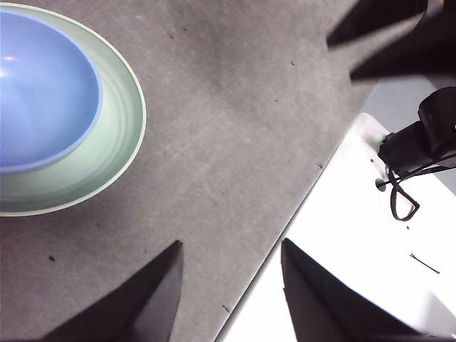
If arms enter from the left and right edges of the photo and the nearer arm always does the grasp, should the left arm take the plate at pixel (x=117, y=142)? yes
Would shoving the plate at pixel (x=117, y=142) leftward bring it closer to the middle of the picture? no
